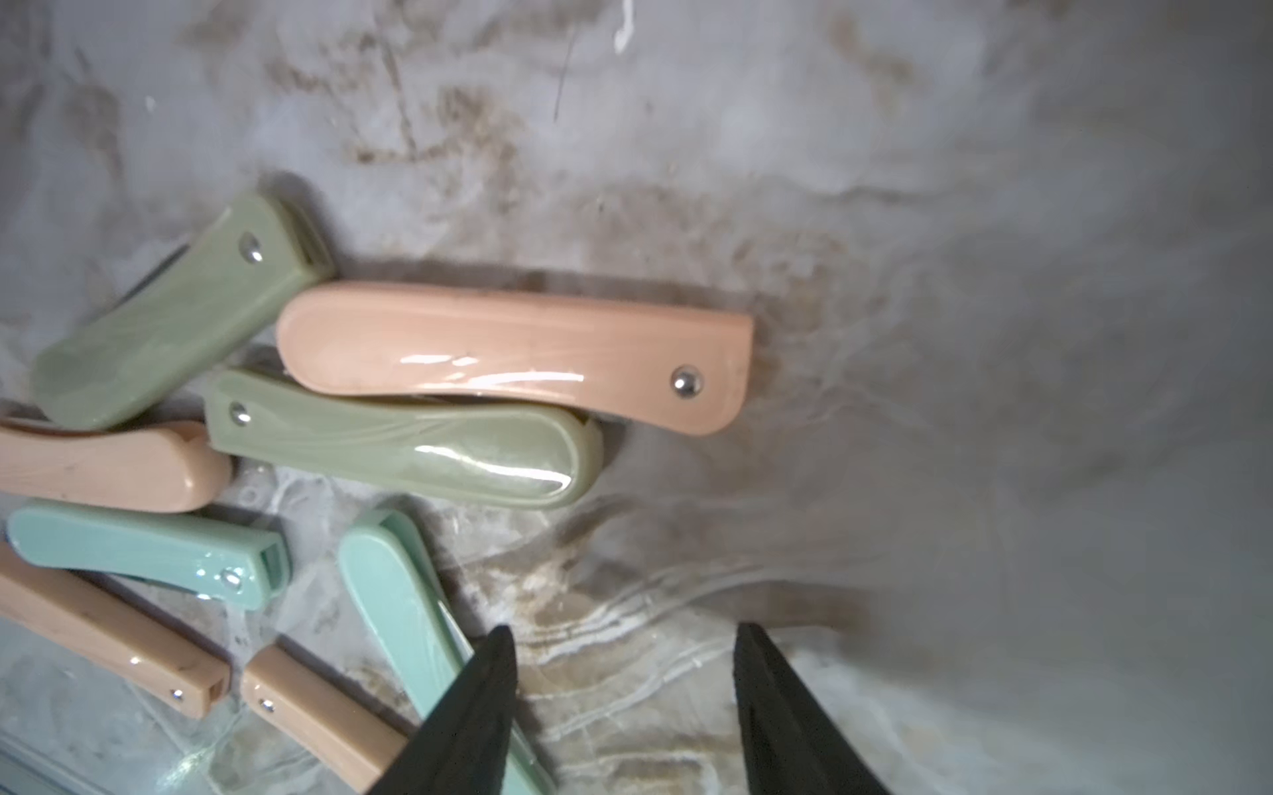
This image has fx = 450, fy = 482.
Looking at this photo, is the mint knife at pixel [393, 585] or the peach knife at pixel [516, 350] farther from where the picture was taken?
mint knife
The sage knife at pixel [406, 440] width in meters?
0.021
